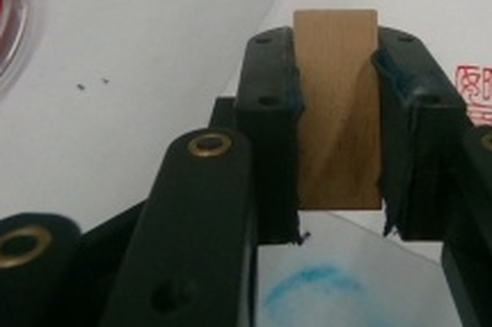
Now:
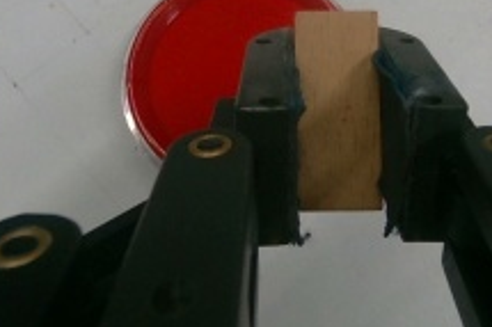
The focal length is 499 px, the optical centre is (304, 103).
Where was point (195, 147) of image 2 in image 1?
on the gripper
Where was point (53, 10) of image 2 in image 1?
out of view
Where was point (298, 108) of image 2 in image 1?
on the gripper
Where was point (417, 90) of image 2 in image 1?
on the gripper
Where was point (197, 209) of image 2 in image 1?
on the gripper
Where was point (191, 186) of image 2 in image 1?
on the gripper
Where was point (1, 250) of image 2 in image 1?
on the gripper
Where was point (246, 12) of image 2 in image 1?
out of view
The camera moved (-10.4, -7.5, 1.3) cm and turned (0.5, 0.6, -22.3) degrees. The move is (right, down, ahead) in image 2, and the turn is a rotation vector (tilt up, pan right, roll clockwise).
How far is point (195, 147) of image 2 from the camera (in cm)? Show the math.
In image 1: it moves with the camera, so can't triangulate
Depth by eye: about 7.7 cm
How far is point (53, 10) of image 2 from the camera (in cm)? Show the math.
In image 1: out of view, so can't triangulate
Depth by eye: about 17.9 cm
